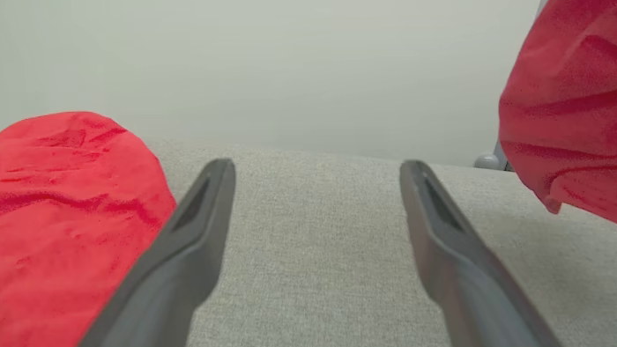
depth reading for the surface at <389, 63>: 68.2 centimeters
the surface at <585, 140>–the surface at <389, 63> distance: 49.2 centimeters
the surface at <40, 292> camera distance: 24.6 centimeters
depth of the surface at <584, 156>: 22.8 centimeters
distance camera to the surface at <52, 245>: 27.6 centimeters
